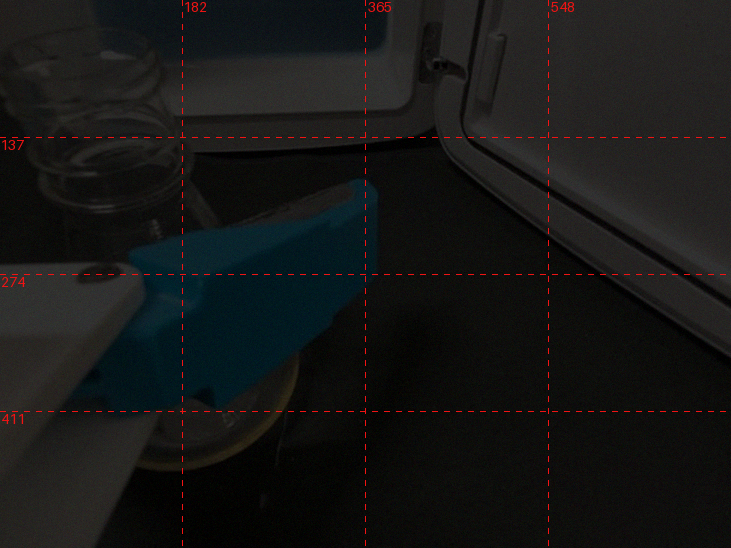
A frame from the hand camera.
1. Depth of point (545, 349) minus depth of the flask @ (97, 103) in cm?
10.9
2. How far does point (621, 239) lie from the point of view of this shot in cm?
23.1
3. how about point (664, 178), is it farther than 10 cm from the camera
Yes
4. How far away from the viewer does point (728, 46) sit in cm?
17.1
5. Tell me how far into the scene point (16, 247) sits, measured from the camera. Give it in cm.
26.6
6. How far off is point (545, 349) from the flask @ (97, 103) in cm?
19.2
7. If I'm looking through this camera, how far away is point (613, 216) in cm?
22.8
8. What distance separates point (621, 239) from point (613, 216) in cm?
1.2
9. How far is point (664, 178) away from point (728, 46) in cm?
5.3
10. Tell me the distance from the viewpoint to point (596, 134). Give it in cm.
22.5
